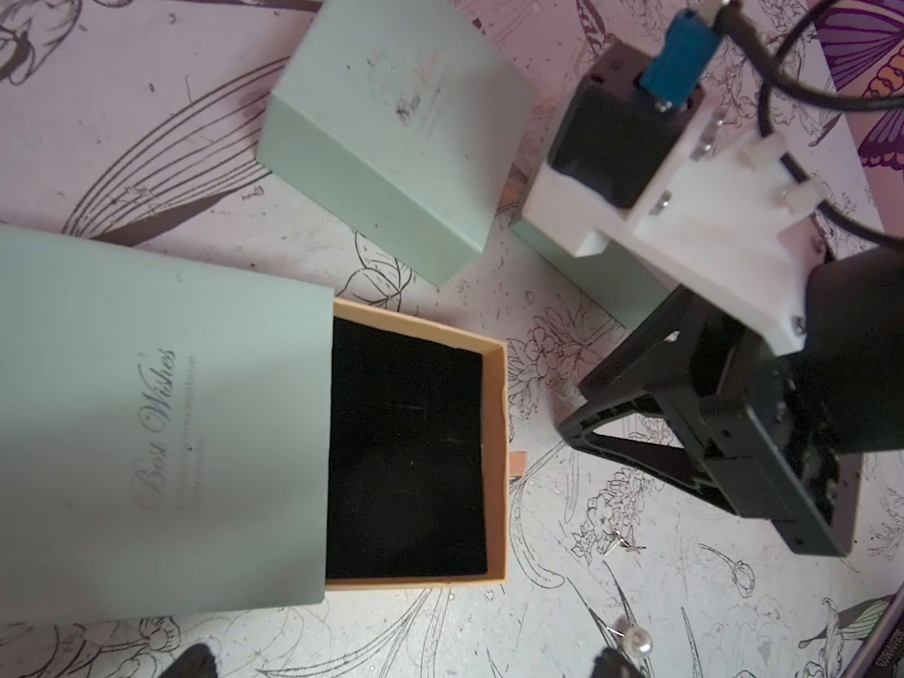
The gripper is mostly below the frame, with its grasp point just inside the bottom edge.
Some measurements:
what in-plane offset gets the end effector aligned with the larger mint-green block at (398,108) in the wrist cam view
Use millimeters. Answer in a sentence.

Adjust 3 millimeters to the left and 103 millimeters up.

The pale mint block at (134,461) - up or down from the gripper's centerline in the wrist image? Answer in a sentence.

The gripper should go up.

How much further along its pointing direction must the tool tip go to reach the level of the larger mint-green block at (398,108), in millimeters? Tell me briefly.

143 millimeters or so.

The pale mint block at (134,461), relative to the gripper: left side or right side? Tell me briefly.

From what I can see, left.

